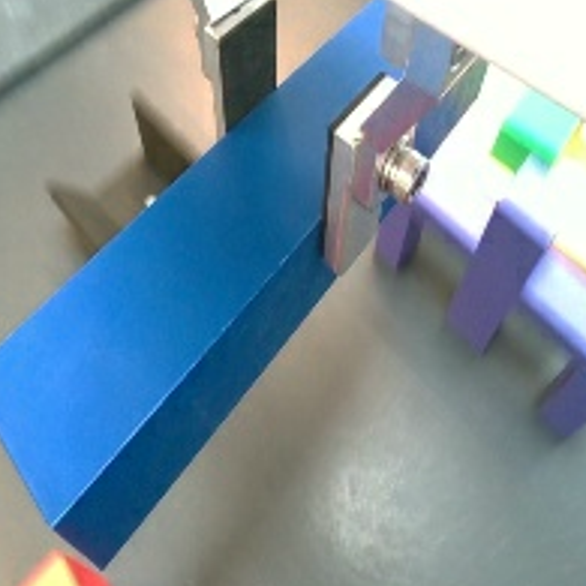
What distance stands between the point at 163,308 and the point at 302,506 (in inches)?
7.78

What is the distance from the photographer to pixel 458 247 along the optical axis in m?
0.29

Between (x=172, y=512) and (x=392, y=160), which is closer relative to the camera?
(x=392, y=160)

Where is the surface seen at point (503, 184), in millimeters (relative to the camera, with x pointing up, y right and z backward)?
(54, 138, -316)

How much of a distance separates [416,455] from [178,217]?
0.732 feet

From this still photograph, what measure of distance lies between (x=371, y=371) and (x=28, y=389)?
0.808 ft

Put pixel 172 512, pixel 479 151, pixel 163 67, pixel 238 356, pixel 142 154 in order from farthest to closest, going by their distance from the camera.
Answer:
pixel 163 67 > pixel 142 154 > pixel 479 151 > pixel 172 512 > pixel 238 356

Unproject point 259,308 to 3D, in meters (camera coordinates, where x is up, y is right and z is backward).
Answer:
(-0.003, -0.008, -0.117)

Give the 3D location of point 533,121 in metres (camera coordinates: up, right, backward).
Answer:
(0.081, 0.151, -0.302)

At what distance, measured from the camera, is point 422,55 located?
10.0cm

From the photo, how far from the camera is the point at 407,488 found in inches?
11.34

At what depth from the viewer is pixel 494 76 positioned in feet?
1.20

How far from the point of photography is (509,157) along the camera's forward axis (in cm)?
31.4

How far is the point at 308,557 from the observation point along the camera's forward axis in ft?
0.88

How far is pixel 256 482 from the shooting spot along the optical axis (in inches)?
11.25

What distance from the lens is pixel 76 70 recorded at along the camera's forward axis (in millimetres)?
432

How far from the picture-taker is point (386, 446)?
0.979ft

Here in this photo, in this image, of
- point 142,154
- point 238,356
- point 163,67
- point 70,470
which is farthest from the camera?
point 163,67

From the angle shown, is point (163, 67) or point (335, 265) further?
point (163, 67)

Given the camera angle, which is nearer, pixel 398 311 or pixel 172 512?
pixel 172 512

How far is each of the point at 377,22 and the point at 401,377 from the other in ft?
0.64

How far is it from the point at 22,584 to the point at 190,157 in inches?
8.79

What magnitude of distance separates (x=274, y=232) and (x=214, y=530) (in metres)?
0.20
